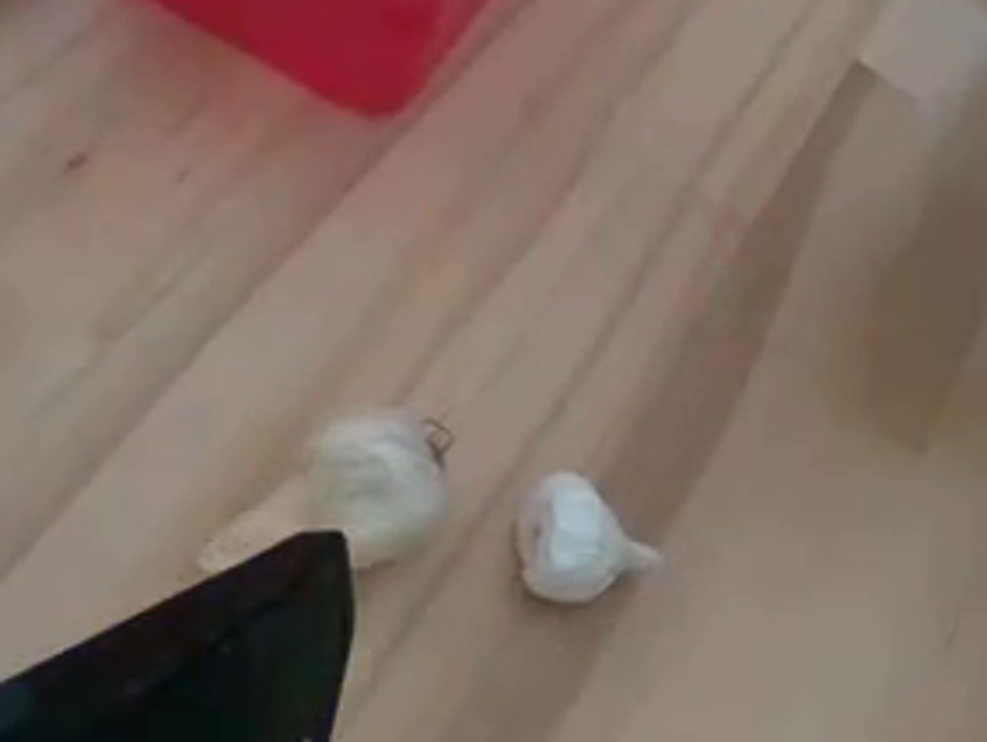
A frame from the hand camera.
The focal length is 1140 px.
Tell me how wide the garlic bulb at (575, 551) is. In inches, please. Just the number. 1.2
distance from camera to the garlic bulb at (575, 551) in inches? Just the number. 12.2
